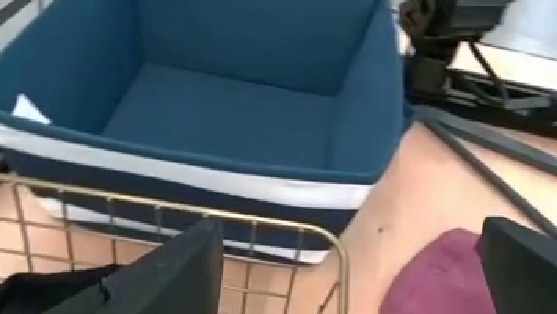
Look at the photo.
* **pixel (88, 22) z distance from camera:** 463 mm.
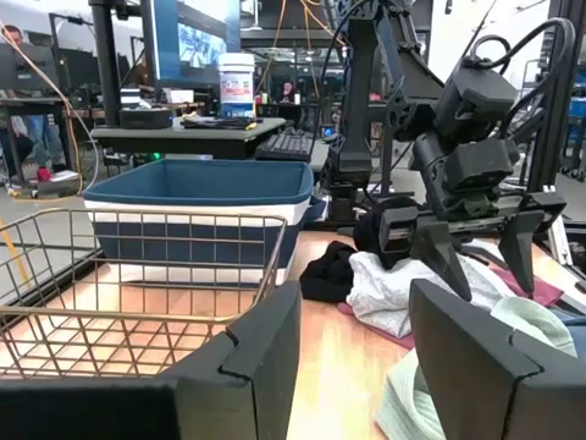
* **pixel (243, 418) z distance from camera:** 53 mm.
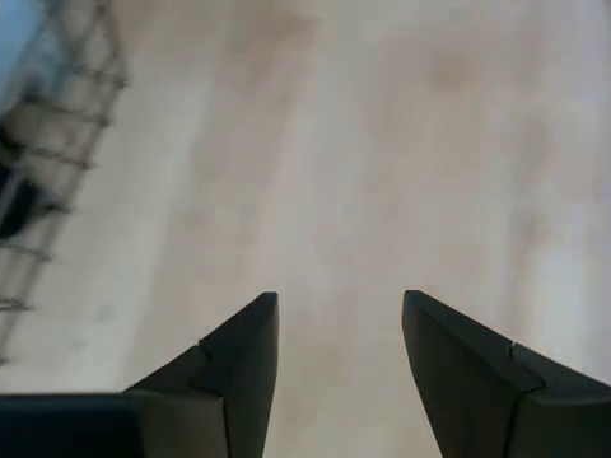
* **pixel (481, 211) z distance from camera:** 229 mm.
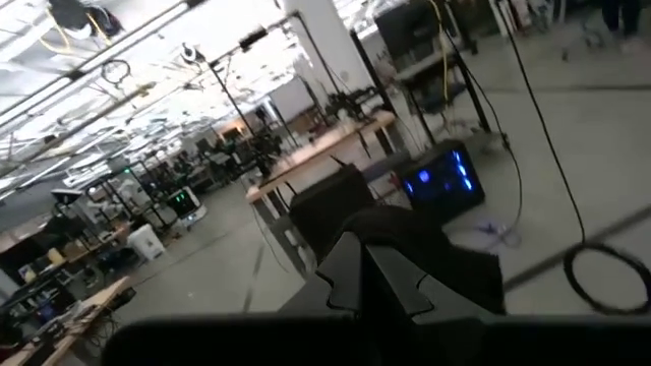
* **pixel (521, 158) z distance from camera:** 2563 mm.
